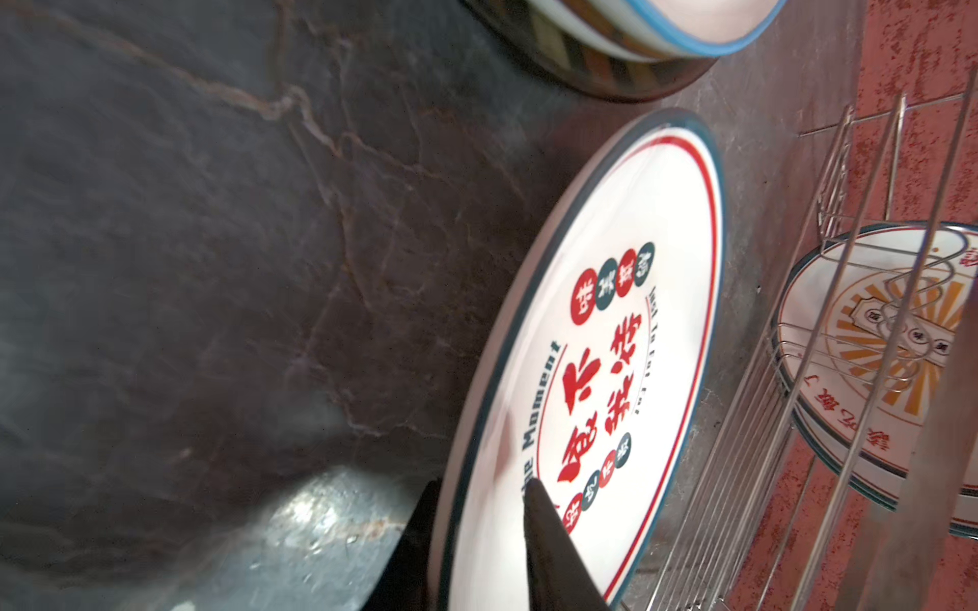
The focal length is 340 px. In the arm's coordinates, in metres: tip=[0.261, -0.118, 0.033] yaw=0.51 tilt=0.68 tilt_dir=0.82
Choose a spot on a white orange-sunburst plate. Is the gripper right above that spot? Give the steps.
White orange-sunburst plate: pixel (833, 395)
Spot straight below the gripper: (434, 450)
Error right in the picture ≈ 0.300 m
Error up in the picture ≈ -0.057 m, after correcting for the viewing angle (in raw pixels, the point is above the landing spot)
Picture right, in the arm's axes = (cos(yaw), sin(yaw)) = (cos(0.51), sin(0.51)) = (0.873, 0.488)
Picture up, in the arm's axes = (-sin(yaw), cos(yaw)) = (-0.488, 0.873)
Move = error right × picture right + error up × picture up = 0.300 × (0.873, 0.488) + (-0.057) × (-0.488, 0.873) = (0.290, 0.097) m
Goal = tip + move = (0.261, -0.118) + (0.290, 0.097) = (0.551, -0.021) m
Length of the move = √(0.290² + 0.097²) = 0.306 m
Lined up (within 0.02 m)? 0.306 ≥ 0.02, so no
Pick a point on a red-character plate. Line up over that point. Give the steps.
Red-character plate: pixel (589, 374)
Spot straight below the gripper: (434, 450)
Error right in the picture ≈ 0.062 m
Error up in the picture ≈ 0.012 m
Picture right, in the arm's axes = (cos(yaw), sin(yaw)) = (cos(0.51), sin(0.51)) = (0.873, 0.488)
Picture up, in the arm's axes = (-sin(yaw), cos(yaw)) = (-0.488, 0.873)
Move = error right × picture right + error up × picture up = 0.062 × (0.873, 0.488) + 0.012 × (-0.488, 0.873) = (0.048, 0.041) m
Goal = tip + move = (0.261, -0.118) + (0.048, 0.041) = (0.309, -0.077) m
Length of the move = √(0.048² + 0.041²) = 0.063 m
Already lined up (within 0.02 m)? 0.063 ≥ 0.02, so no
